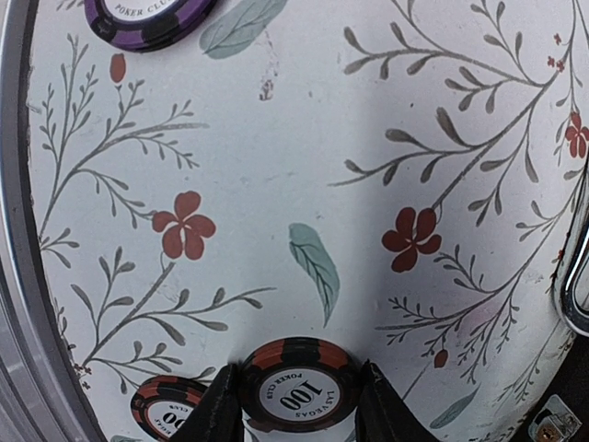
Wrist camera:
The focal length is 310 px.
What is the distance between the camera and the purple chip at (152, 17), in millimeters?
Approximately 61 mm.
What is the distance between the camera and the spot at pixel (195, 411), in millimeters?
Approximately 65 mm.
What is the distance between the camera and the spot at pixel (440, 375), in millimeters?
Approximately 96 mm.
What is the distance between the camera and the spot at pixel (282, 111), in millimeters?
Approximately 75 mm.
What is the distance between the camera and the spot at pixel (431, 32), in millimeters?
Approximately 69 mm.
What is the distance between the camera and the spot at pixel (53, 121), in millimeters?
Approximately 73 mm.
